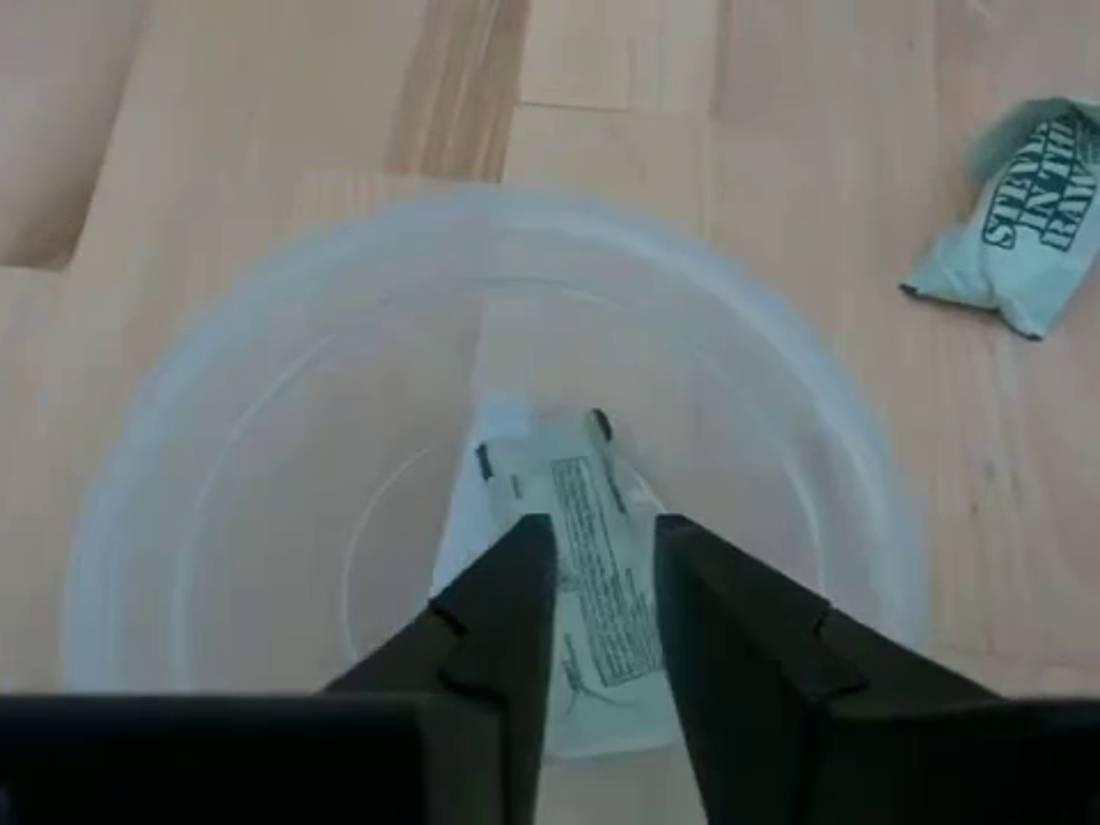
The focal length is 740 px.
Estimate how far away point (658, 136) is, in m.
0.164
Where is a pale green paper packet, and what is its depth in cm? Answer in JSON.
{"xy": [1057, 161], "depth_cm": 14.4}
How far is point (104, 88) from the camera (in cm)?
17.5
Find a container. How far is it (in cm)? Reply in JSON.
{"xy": [466, 299], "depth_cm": 15.6}
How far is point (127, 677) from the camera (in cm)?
14.0
